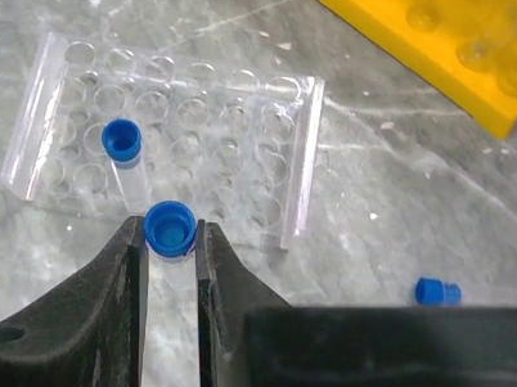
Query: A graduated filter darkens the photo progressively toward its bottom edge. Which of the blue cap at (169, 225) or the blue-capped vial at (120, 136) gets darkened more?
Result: The blue cap.
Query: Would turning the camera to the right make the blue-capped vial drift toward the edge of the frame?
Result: Yes.
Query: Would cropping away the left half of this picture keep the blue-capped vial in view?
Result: No.
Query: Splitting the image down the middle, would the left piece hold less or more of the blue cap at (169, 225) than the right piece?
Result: More.
